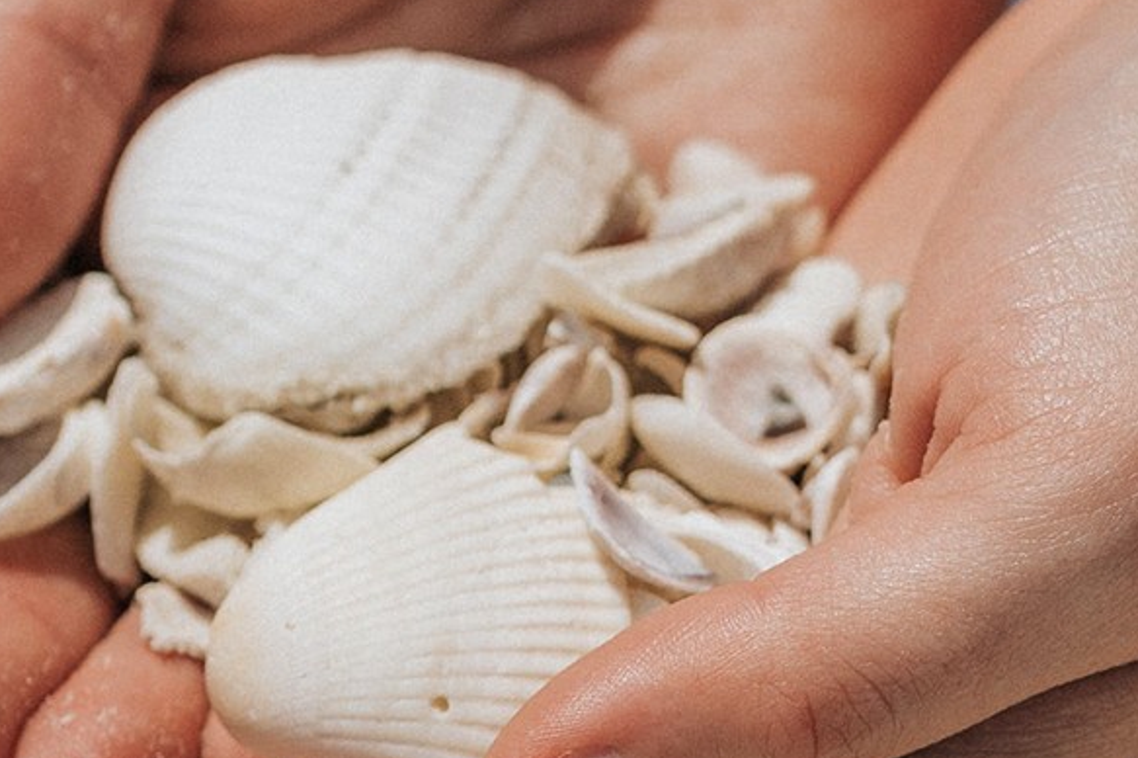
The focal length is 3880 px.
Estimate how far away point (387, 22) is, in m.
0.378
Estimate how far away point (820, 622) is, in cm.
27.7
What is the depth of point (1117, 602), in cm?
28.5
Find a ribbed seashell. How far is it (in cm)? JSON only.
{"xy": [348, 227], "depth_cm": 33.9}
